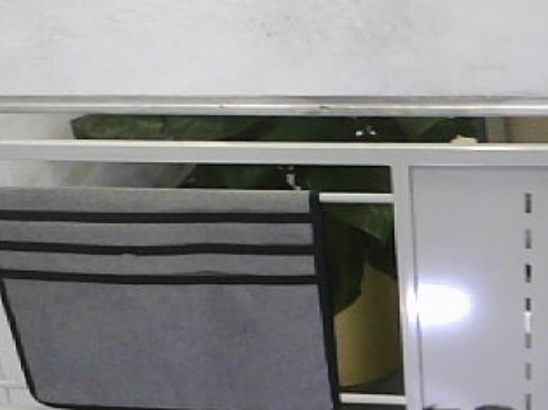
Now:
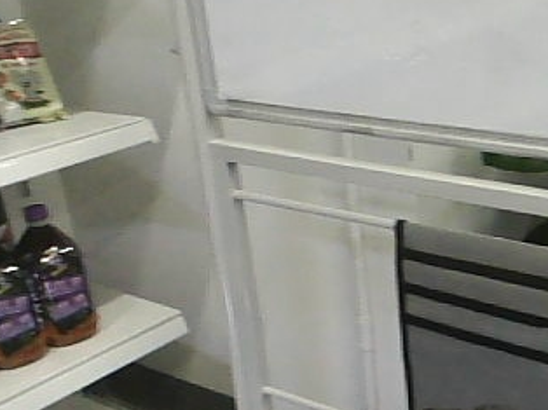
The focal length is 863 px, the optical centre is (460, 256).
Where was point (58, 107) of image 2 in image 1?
out of view
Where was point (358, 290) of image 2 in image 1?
out of view
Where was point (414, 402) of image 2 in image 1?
[23, 349]
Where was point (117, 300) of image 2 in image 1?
out of view
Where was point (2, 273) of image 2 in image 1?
out of view
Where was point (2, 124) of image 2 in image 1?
out of view
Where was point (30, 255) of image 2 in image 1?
out of view
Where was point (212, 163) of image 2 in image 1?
out of view
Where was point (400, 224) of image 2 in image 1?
out of view
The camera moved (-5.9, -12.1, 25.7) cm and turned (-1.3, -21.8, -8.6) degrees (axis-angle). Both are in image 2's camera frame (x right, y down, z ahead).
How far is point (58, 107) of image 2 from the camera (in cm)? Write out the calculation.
In image 1: out of view, so can't triangulate
Estimated depth ≈ 125.8 cm
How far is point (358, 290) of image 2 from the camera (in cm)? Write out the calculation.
In image 1: out of view, so can't triangulate
Estimated depth ≈ 140.2 cm
